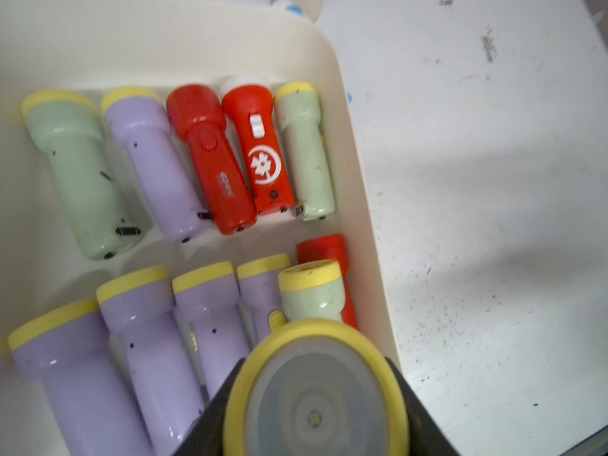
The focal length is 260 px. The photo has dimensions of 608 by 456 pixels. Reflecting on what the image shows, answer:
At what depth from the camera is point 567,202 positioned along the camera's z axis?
0.344 metres

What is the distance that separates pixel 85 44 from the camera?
0.209 metres

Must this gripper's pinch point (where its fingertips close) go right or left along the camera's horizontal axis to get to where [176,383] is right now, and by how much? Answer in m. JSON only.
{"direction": "left", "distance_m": 0.089}

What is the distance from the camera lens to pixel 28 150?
20.2 cm

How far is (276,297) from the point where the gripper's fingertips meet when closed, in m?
0.103

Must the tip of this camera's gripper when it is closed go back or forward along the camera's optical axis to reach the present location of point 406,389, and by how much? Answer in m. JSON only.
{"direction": "back", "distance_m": 0.027}

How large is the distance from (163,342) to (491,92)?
1.587ft

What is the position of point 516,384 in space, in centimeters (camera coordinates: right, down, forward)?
(23.2, 15.9, 27.2)

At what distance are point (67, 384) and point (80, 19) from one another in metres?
0.240

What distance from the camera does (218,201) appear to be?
0.692ft

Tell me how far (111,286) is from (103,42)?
185mm

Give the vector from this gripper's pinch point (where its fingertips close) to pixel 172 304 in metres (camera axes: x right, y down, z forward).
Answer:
(-0.098, 0.003, 0.093)

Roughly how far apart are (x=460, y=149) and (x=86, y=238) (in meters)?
0.398

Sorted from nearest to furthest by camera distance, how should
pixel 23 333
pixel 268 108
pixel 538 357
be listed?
pixel 23 333, pixel 268 108, pixel 538 357

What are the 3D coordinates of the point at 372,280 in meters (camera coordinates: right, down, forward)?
(0.052, 0.037, 0.191)

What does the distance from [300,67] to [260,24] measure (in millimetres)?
50

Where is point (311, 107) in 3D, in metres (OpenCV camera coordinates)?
(0.007, -0.106, 0.238)

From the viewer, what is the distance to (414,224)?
0.942 ft

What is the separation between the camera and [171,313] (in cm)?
18.9

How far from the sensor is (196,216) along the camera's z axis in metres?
0.206

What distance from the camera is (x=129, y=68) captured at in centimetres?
23.7

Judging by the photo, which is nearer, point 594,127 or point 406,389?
point 406,389

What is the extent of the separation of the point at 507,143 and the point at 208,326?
16.66 inches

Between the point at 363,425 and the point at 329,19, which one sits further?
the point at 329,19

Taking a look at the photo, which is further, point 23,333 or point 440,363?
point 440,363

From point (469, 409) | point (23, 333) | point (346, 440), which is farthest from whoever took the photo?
point (469, 409)

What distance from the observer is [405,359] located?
10.01 inches
